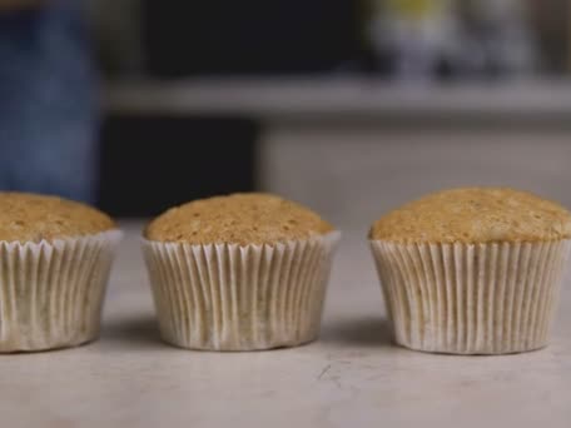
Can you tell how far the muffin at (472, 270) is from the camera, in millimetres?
522 mm

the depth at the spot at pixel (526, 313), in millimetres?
528 mm

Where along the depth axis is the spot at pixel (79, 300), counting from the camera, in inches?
21.0 in

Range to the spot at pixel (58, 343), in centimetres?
52.8 cm

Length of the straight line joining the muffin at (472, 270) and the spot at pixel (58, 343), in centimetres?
14.6 cm

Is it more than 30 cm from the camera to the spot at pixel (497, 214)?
yes

